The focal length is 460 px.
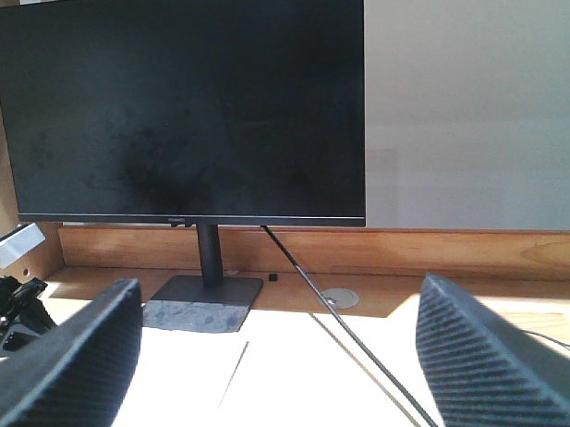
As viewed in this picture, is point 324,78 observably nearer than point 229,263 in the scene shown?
Yes

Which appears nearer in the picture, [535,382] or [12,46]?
[535,382]

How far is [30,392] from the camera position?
0.07 m

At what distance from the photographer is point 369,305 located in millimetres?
726

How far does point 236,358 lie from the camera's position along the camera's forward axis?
607mm

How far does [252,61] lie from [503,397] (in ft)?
1.82

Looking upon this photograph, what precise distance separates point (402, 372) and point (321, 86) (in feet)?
1.20

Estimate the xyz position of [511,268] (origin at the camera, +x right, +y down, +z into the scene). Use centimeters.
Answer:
(37.5, 9.1, 77.4)

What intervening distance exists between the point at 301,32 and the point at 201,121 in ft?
0.58

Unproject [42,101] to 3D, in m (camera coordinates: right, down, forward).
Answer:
(-0.351, -0.163, 0.665)

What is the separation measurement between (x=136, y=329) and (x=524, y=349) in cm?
8.6

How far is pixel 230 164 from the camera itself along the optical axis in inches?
24.78

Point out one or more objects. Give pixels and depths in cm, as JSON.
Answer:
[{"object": "sunlit paper", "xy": [290, 377], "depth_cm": 57.1}]

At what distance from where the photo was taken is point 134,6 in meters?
0.60

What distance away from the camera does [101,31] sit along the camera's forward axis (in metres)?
0.62

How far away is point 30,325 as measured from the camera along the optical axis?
0.49m

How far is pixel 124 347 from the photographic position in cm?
10.8

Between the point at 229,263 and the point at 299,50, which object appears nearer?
the point at 299,50
